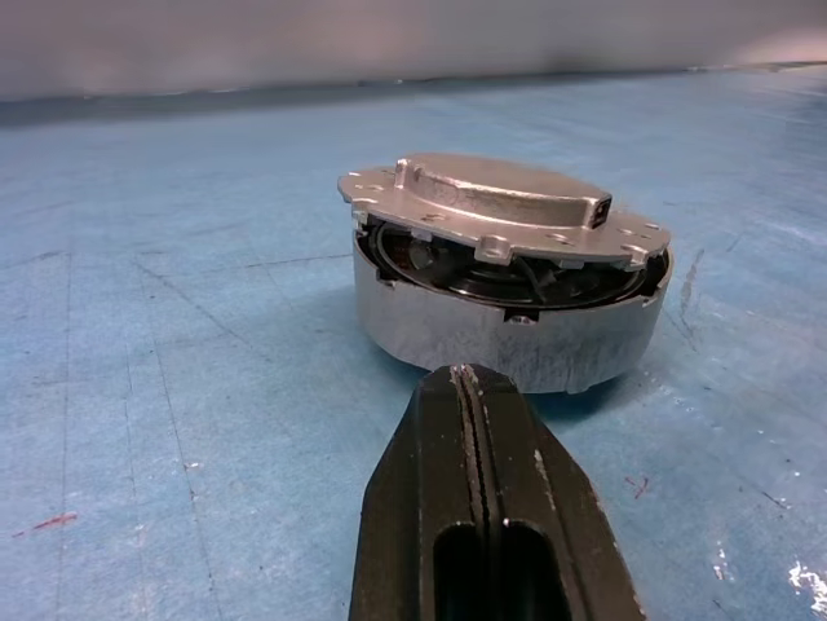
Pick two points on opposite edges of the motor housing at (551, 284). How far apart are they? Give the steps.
Actual size ≈ 8.0 cm
Edges: (353, 237), (660, 310)
Size in pixels = √((660 − 353)² + (310 − 237)²) = 316 px
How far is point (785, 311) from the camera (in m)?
0.190
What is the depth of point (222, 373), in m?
0.149
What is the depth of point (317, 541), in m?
0.102
